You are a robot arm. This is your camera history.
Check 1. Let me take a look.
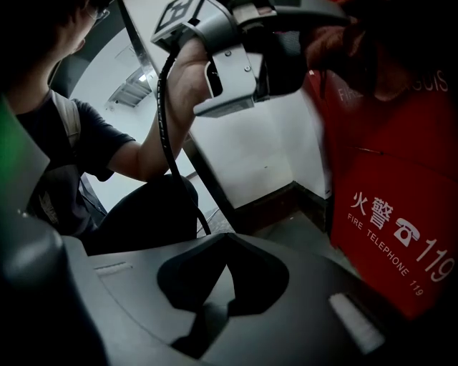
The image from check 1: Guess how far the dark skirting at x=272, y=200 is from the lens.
Around 45.8 cm.
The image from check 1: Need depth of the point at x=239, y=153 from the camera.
Around 41.7 cm.
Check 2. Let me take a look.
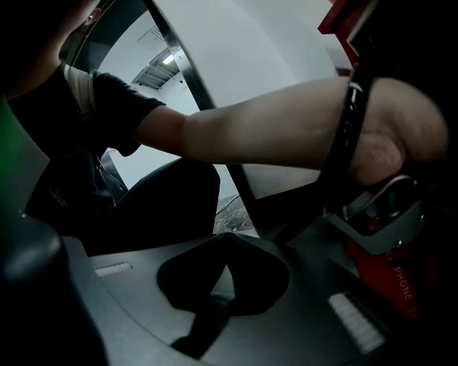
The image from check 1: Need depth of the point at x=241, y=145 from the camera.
Around 40.7 cm.
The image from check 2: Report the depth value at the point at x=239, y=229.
Around 57.3 cm.
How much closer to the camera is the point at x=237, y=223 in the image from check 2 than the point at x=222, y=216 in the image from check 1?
14.2 cm.
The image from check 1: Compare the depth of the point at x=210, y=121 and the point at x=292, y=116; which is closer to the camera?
The point at x=292, y=116.
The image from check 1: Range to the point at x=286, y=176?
Around 44.9 cm.
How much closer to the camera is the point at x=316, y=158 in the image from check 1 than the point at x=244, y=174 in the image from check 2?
18.7 cm.
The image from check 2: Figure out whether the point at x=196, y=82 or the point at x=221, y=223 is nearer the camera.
The point at x=196, y=82.
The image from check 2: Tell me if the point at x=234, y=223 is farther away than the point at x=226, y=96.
Yep.
